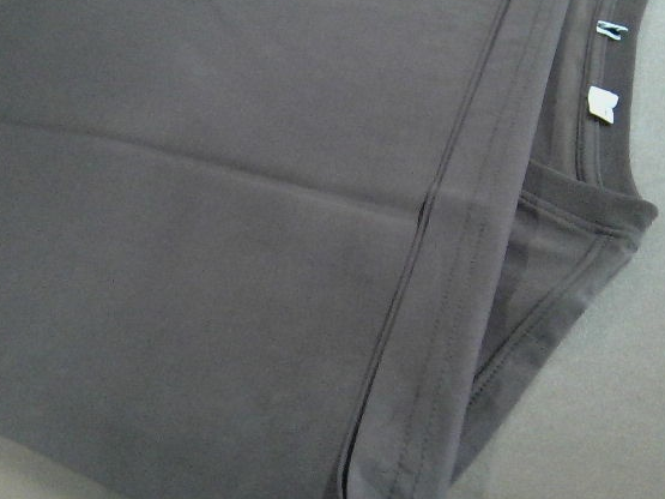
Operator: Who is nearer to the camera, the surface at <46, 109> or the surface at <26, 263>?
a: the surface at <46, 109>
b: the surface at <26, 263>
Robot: b
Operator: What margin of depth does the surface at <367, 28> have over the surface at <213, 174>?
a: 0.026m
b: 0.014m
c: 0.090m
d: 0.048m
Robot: d
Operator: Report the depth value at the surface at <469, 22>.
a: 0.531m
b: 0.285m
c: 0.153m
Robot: b
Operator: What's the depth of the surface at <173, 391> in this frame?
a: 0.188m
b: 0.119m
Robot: a
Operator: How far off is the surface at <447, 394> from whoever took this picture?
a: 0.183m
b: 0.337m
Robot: a
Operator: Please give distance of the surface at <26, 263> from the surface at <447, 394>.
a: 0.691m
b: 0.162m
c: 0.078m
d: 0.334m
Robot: b
